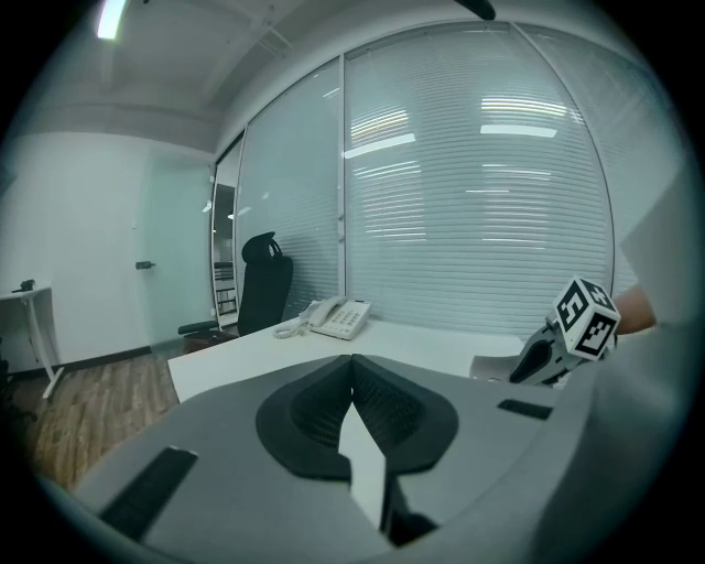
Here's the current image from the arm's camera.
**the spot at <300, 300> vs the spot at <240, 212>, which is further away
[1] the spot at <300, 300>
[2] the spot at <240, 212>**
2

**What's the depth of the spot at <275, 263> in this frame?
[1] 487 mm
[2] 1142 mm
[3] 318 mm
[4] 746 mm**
4

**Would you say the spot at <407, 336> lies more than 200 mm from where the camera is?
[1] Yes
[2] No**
1

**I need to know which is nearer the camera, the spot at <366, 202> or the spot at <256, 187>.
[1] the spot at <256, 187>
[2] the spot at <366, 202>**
2

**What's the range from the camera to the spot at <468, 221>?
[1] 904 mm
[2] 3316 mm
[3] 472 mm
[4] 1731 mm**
3

